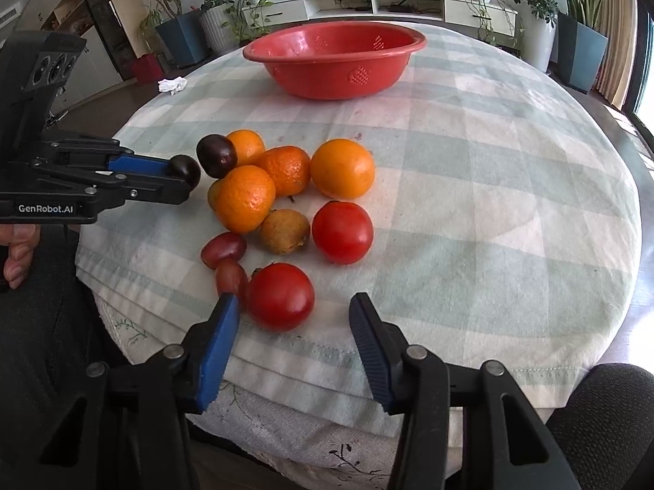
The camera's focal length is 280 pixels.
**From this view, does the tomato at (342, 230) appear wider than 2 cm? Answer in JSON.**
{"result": true}

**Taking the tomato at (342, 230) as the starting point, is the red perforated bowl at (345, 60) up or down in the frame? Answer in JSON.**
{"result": "up"}

